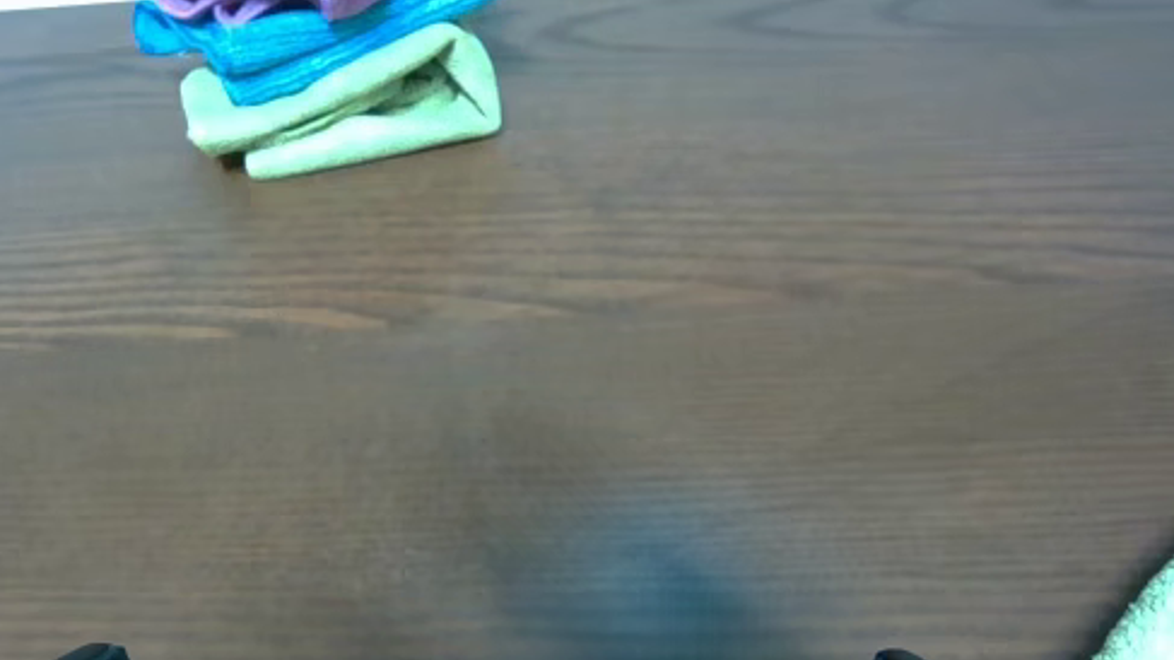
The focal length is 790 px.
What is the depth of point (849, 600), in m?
0.228
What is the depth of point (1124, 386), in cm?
27.3
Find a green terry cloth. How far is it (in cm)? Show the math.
Location: (411, 99)
Edges: (188, 133), (496, 75)
Apparent size = sqrt((496 - 188)^2 + (133 - 75)^2) = 313 px
Physical size: about 15.1 cm
Distance from the camera = focal length * physical size / apparent size = 790 * 15.1 / 313 = 38.1 cm
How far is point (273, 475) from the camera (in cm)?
27.1
